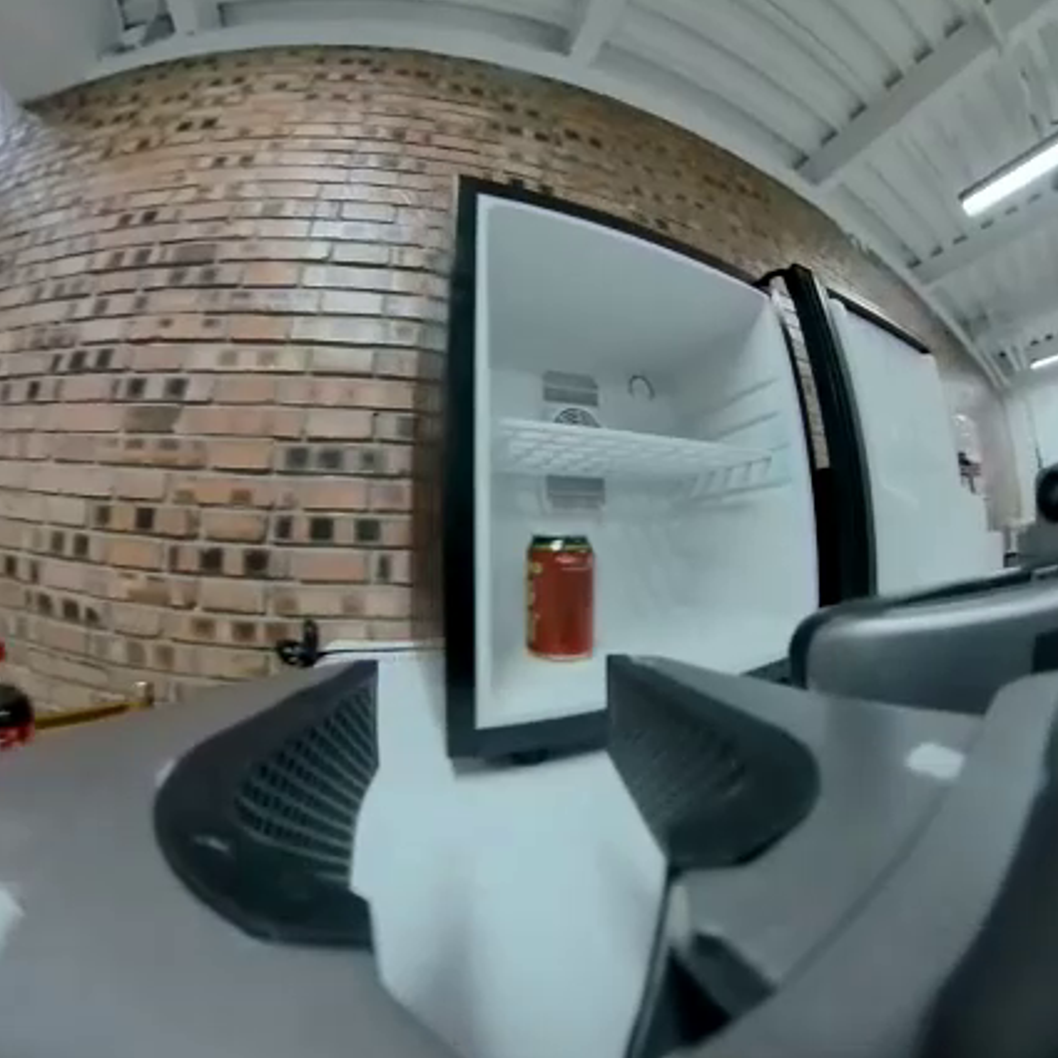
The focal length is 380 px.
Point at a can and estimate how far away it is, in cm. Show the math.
Pixel: (558, 598)
Endpoints: (526, 598), (593, 598)
Size in the image = 593 - 526 = 67 px
Physical size: about 6.0 cm
Depth = focal length * physical size / size in the image = 380 * 6.0 / 67 = 34.0 cm
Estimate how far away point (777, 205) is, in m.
1.12
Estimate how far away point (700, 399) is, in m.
0.49
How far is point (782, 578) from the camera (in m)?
0.35
